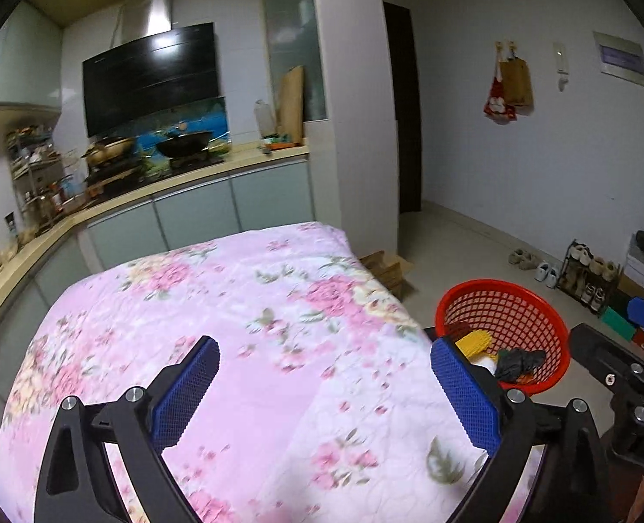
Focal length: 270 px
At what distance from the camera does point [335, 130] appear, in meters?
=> Depth: 0.938 meters.
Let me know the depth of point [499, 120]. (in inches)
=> Somewhere near 55.5 inches.
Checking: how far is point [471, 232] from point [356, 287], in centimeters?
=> Looks like 201.9 centimeters.
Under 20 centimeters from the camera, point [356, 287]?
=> no
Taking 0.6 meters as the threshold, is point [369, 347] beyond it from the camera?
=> no
